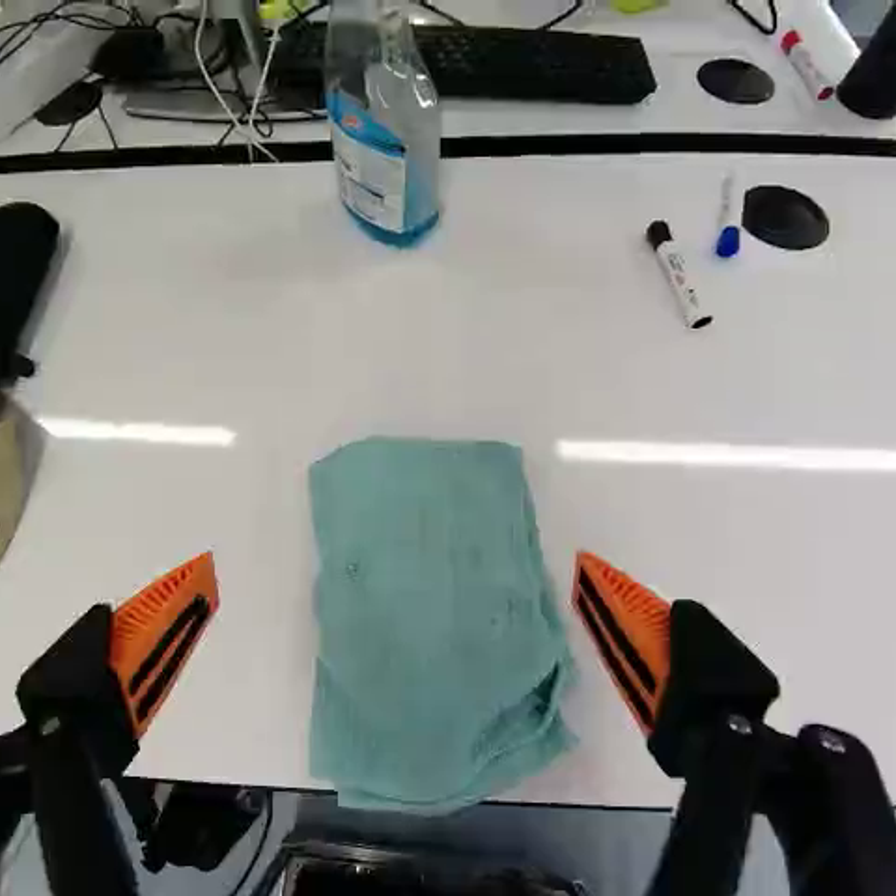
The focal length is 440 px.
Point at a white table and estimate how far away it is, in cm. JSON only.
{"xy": [224, 318], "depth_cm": 42.6}
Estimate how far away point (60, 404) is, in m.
0.401
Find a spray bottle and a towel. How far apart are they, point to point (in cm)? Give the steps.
Spray bottle: at (389, 140), depth: about 35.5 cm
Towel: at (432, 626), depth: about 28.9 cm
Gap in the image plane: about 36.7 cm
Depth gap = 35.5 - 28.9 = 6.6 cm
Total distance = sqrt(gap in the image plane^2 + depth gap^2) = sqrt(36.7^2 + 6.6^2) = 37.3 cm
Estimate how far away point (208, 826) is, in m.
0.756
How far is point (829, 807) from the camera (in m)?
0.086
